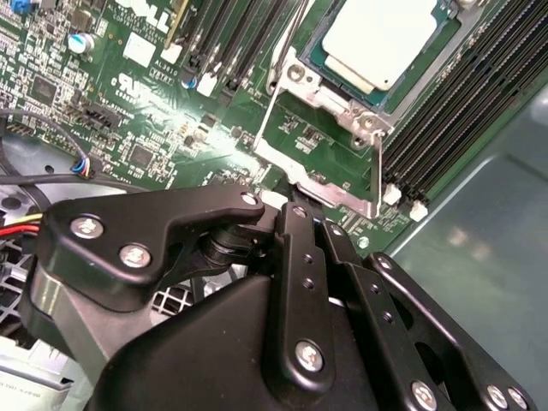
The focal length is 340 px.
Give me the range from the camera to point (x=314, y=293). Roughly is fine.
8 centimeters
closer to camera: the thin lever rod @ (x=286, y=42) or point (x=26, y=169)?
the thin lever rod @ (x=286, y=42)
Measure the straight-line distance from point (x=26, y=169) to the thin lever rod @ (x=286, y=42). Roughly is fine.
17 centimeters
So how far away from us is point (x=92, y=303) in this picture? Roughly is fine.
7 centimeters
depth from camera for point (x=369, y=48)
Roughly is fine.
16 centimeters
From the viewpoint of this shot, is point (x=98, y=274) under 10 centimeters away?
yep
